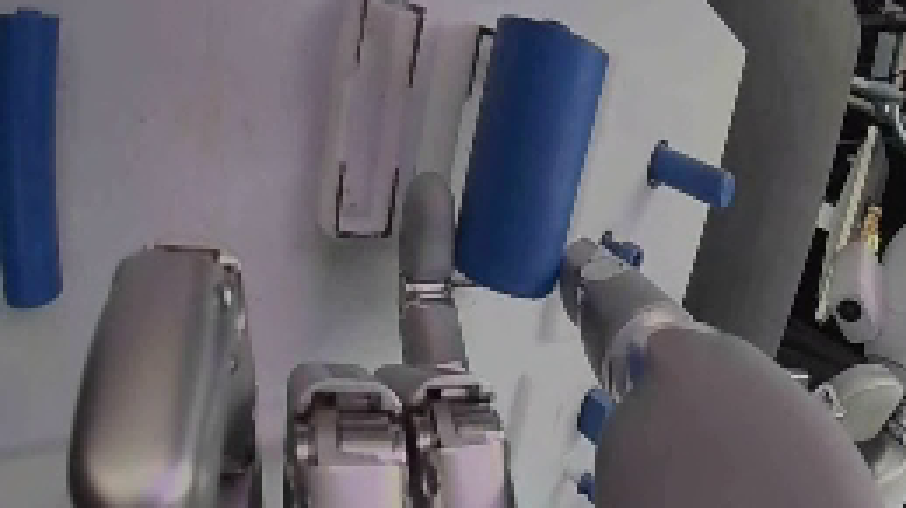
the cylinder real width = 1.1 inches.
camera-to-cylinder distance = 4.6 inches.
